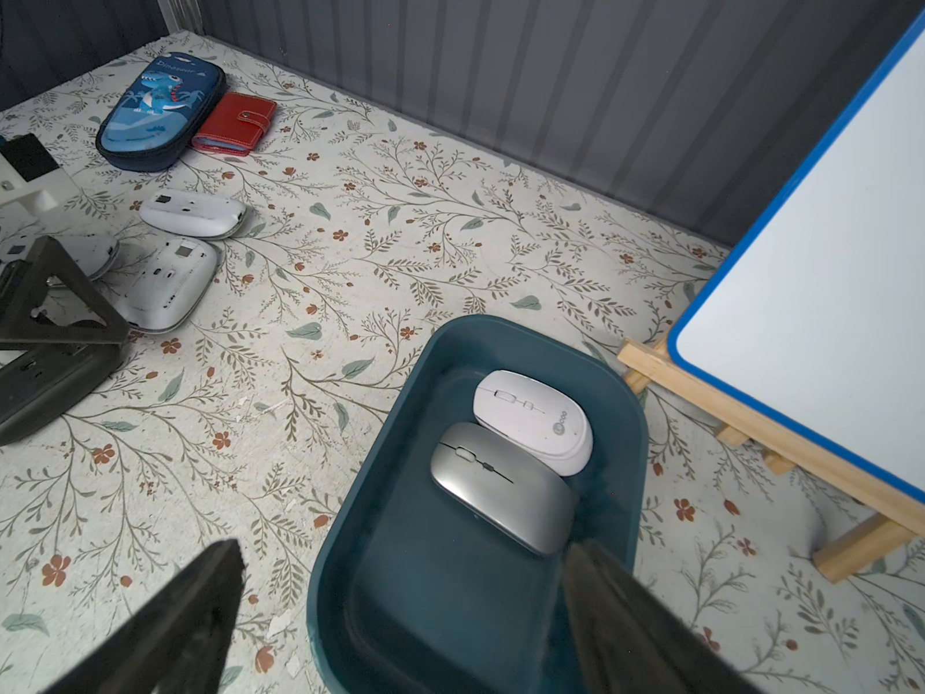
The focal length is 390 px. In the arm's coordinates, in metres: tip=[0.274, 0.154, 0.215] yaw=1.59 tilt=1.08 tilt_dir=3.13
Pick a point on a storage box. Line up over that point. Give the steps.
Storage box: pixel (411, 600)
Where the gripper would land: (391, 610)
Error right in the picture ~ 0.014 m
Error up in the picture ~ 0.005 m
Picture right, in the arm's axes = (cos(yaw), sin(yaw)) = (cos(1.59), sin(1.59)) = (-0.019, 1.000)
Picture up, in the arm's axes = (-sin(yaw), cos(yaw)) = (-1.000, -0.019)
Move = error right * picture right + error up * picture up = 0.014 * (-0.019, 1.000) + 0.005 * (-1.000, -0.019) = (-0.005, 0.014) m
Goal = tip + move = (0.274, 0.154) + (-0.005, 0.014) = (0.269, 0.168) m
Distance to move = sqrt((-0.005)**2 + 0.014**2) = 0.015 m
Already lined up (within 0.02 m)? 0.015 < 0.02, so yes
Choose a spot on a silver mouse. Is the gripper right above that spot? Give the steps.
Silver mouse: pixel (501, 486)
Where the gripper would land: (391, 610)
Error right in the picture ~ 0.075 m
Error up in the picture ~ 0.069 m
Picture right, in the arm's axes = (cos(yaw), sin(yaw)) = (cos(1.59), sin(1.59)) = (-0.019, 1.000)
Picture up, in the arm's axes = (-sin(yaw), cos(yaw)) = (-1.000, -0.019)
Move = error right * picture right + error up * picture up = 0.075 * (-0.019, 1.000) + 0.069 * (-1.000, -0.019) = (-0.070, 0.074) m
Goal = tip + move = (0.274, 0.154) + (-0.070, 0.074) = (0.204, 0.228) m
Distance to move = sqrt((-0.070)**2 + 0.074**2) = 0.102 m
Lined up (within 0.02 m)? 0.102 >= 0.02, so no
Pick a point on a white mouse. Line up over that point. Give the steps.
White mouse: pixel (531, 421)
Where the gripper would land: (391, 610)
Error right in the picture ~ 0.103 m
Error up in the picture ~ 0.113 m
Picture right, in the arm's axes = (cos(yaw), sin(yaw)) = (cos(1.59), sin(1.59)) = (-0.019, 1.000)
Picture up, in the arm's axes = (-sin(yaw), cos(yaw)) = (-1.000, -0.019)
Move = error right * picture right + error up * picture up = 0.103 * (-0.019, 1.000) + 0.113 * (-1.000, -0.019) = (-0.115, 0.101) m
Goal = tip + move = (0.274, 0.154) + (-0.115, 0.101) = (0.159, 0.255) m
Distance to move = sqrt((-0.115)**2 + 0.101**2) = 0.153 m
Already lined up (within 0.02 m)? 0.153 >= 0.02, so no
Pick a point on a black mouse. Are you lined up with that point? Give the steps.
Black mouse: pixel (33, 391)
Where the gripper would land: (391, 610)
Error right in the picture ~ -0.286 m
Error up in the picture ~ 0.130 m
Picture right, in the arm's axes = (cos(yaw), sin(yaw)) = (cos(1.59), sin(1.59)) = (-0.019, 1.000)
Picture up, in the arm's axes = (-sin(yaw), cos(yaw)) = (-1.000, -0.019)
Move = error right * picture right + error up * picture up = -0.286 * (-0.019, 1.000) + 0.130 * (-1.000, -0.019) = (-0.125, -0.288) m
Goal = tip + move = (0.274, 0.154) + (-0.125, -0.288) = (0.149, -0.134) m
Distance to move = sqrt((-0.125)**2 + (-0.288)**2) = 0.314 m
Lined up (within 0.02 m)? 0.314 >= 0.02, so no
